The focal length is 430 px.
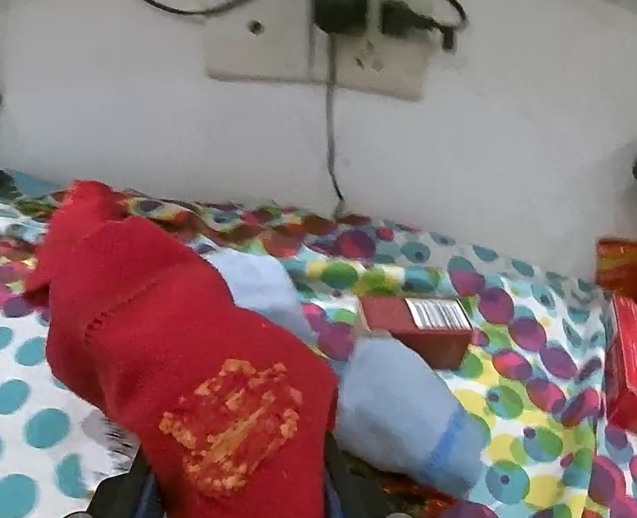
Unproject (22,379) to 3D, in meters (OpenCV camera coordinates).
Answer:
(-0.157, 0.060, 0.183)

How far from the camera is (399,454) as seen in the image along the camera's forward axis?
15.0 centimetres

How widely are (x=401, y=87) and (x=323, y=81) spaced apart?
0.059m

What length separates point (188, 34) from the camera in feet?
1.017

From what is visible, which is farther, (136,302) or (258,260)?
(258,260)

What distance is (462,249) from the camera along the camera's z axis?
0.341 metres

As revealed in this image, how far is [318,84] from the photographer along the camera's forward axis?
31.9 cm

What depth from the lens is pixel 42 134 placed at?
0.371 meters

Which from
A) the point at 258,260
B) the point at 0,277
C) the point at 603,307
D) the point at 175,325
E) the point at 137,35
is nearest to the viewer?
the point at 175,325

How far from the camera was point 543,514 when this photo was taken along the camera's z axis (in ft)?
0.493

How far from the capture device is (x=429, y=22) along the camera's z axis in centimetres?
25.9

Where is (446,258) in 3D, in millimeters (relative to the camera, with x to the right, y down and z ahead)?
(101, -3, 330)

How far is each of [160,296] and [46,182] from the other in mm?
361

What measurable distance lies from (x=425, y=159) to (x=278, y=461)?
29.4cm

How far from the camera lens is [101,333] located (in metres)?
0.093

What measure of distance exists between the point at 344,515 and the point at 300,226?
0.935ft

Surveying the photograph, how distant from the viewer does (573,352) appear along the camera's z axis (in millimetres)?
254

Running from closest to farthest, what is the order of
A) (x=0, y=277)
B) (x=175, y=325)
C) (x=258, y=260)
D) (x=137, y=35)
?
(x=175, y=325) → (x=258, y=260) → (x=0, y=277) → (x=137, y=35)

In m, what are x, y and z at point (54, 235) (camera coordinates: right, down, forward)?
(-0.168, -0.021, 0.240)

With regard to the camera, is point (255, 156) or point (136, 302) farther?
point (255, 156)

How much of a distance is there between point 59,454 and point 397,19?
1.072ft

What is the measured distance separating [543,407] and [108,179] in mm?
410

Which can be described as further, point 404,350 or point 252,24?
point 252,24
